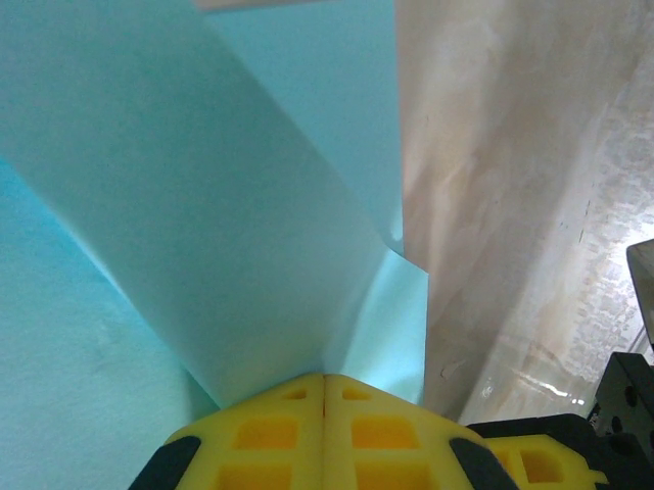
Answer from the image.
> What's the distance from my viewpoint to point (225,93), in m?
0.061 meters.
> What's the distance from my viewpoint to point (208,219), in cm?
6.5 centimeters.
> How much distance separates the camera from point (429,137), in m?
0.098 meters.
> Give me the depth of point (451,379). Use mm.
142 millimeters.
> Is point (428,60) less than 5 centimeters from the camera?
No.
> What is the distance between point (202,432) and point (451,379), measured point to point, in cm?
10.2 centimeters.
